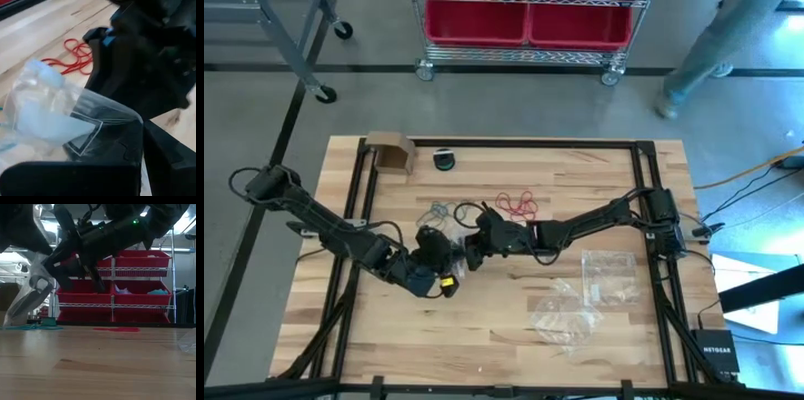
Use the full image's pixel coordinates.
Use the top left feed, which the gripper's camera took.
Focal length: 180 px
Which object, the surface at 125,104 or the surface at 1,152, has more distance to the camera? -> the surface at 1,152
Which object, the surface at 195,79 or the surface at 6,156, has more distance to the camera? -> the surface at 6,156
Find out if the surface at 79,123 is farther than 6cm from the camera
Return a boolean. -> True
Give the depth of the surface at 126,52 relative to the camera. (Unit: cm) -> Approximately 10.1cm.
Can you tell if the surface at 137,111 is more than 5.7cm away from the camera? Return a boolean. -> True
